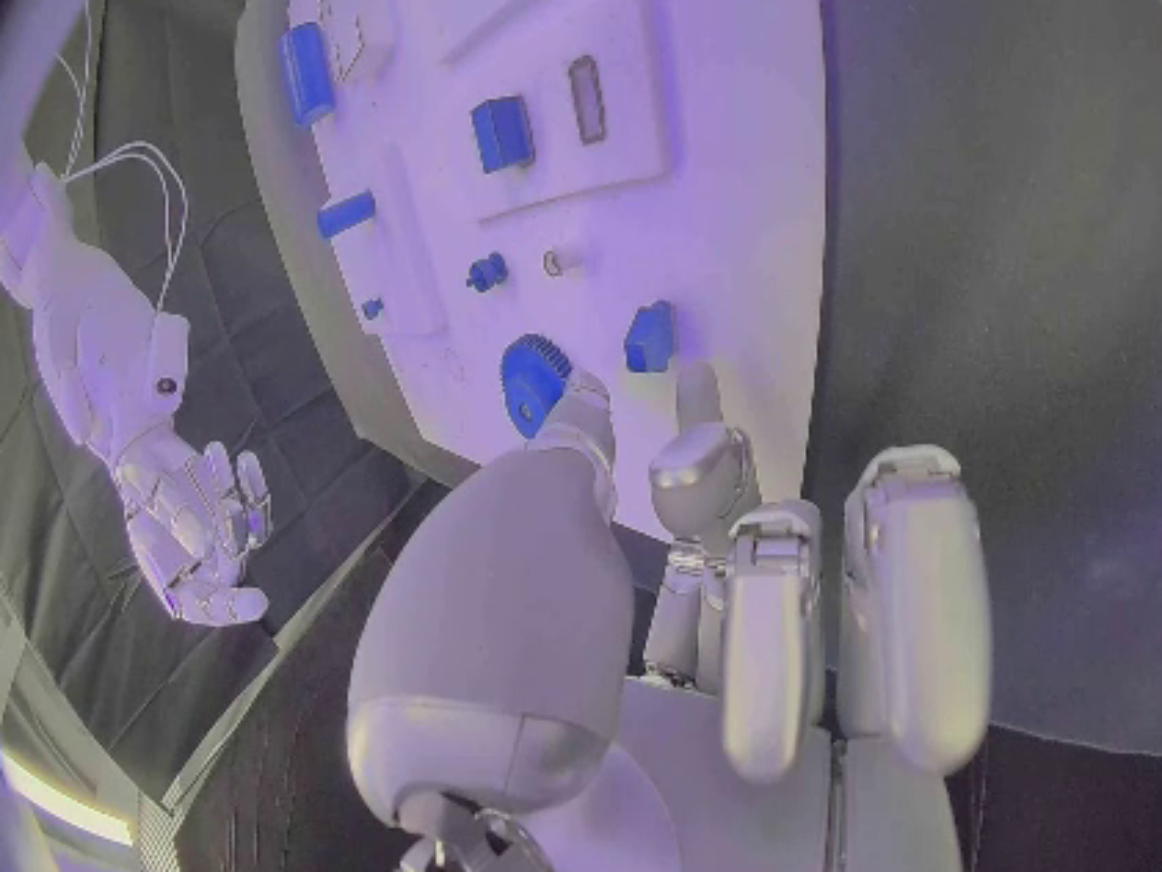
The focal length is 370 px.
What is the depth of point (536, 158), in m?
0.124
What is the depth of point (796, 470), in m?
0.144
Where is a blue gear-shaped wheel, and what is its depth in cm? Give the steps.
Location: (536, 371)
Edge pixels: (509, 408), (553, 345)
Size in the image = √((553 − 509)² + (408 − 345)²) = 77 px
Physical size ≈ 3.9 cm
Distance = focal length × physical size ÷ size in the image = 370 × 3.9 ÷ 77 = 18.7 cm
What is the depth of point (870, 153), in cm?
8.0
